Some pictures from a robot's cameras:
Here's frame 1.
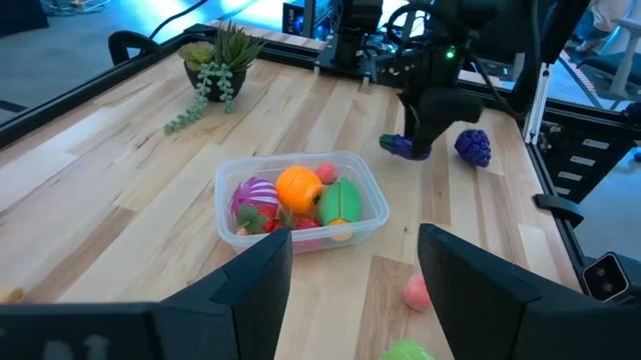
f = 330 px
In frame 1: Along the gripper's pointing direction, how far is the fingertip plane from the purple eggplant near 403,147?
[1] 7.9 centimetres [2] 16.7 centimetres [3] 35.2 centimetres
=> [3] 35.2 centimetres
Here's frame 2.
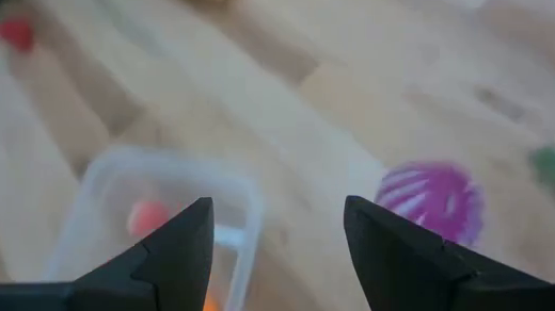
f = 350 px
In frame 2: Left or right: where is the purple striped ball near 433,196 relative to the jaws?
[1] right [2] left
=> [1] right
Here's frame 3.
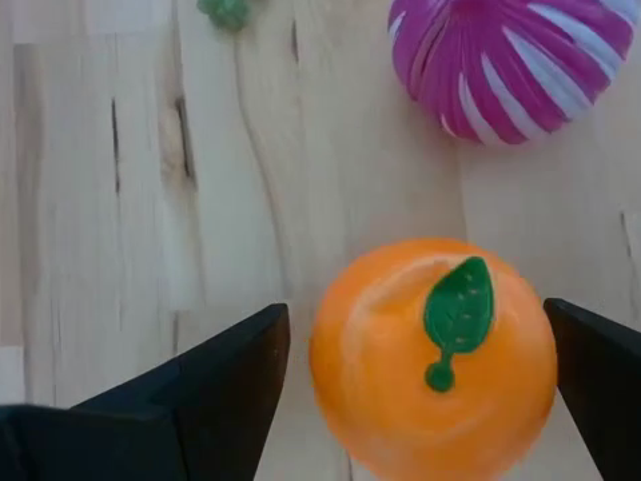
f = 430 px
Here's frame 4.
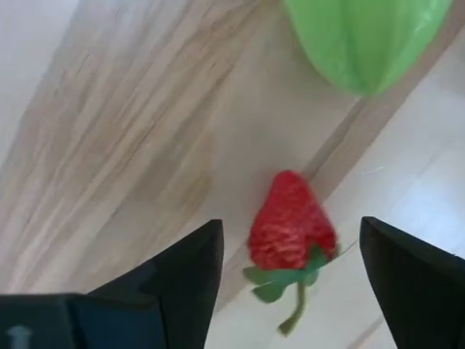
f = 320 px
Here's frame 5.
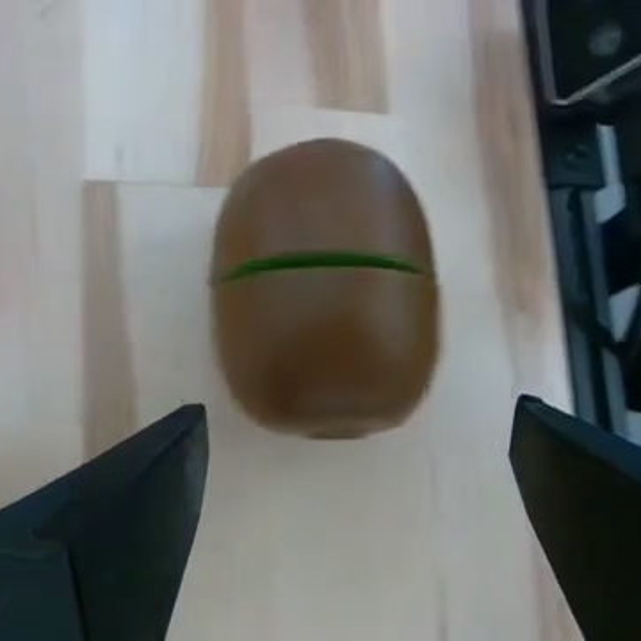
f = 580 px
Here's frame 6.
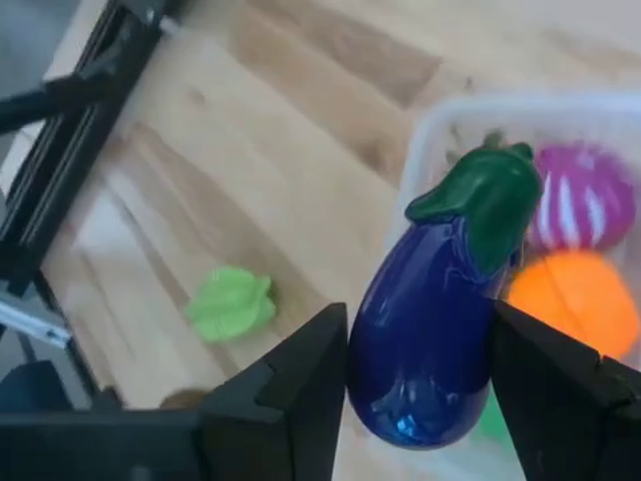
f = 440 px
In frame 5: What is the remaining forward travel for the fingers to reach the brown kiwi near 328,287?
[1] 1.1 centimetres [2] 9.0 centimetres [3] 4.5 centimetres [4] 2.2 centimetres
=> [1] 1.1 centimetres
